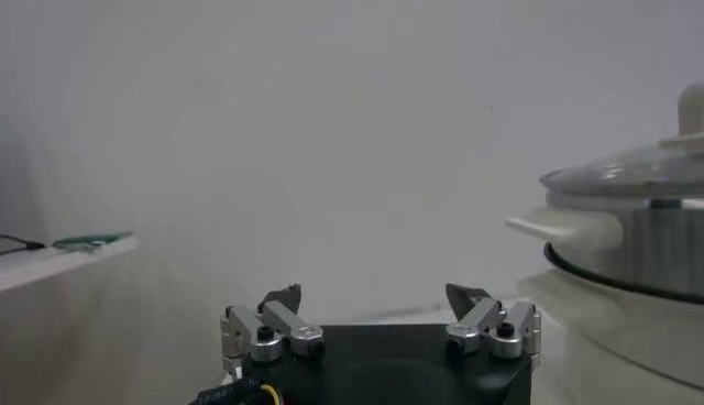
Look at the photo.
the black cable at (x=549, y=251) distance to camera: 33.1cm
